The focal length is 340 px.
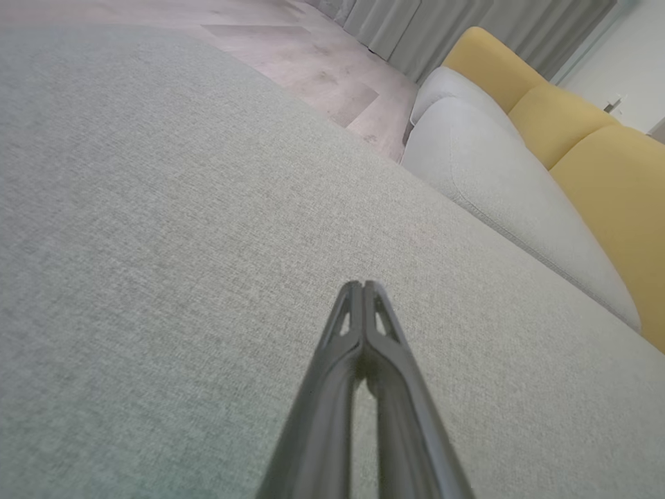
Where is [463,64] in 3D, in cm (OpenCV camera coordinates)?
(97.5, -137.9, 247.5)

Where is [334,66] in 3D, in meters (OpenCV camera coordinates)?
(0.014, -1.119, 2.116)

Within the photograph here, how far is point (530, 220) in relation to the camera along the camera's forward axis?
2.081ft

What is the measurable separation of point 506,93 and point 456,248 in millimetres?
2702

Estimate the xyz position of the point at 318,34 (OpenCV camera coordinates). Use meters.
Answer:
(-0.095, -1.583, 2.545)

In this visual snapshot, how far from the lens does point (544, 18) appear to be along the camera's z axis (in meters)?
2.861

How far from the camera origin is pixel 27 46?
235 mm

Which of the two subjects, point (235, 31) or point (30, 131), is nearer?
point (30, 131)

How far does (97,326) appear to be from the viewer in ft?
0.432

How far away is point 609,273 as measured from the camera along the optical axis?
0.687m

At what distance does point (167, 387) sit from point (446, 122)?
3.643ft

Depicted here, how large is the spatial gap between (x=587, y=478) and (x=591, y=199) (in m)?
1.232

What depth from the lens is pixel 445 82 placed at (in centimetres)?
186.9

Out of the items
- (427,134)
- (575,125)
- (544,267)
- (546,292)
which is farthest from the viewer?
(575,125)

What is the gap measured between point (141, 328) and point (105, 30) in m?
0.301

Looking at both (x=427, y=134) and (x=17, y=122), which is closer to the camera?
(x=17, y=122)

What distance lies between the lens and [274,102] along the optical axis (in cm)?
35.1

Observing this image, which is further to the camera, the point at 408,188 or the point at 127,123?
the point at 408,188

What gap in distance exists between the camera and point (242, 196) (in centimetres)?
21.4

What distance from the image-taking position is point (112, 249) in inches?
6.05

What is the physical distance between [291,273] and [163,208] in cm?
7.3

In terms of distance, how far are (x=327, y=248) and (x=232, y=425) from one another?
0.117m

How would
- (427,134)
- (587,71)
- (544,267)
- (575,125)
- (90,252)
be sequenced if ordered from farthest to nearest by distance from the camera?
(587,71) → (575,125) → (427,134) → (544,267) → (90,252)
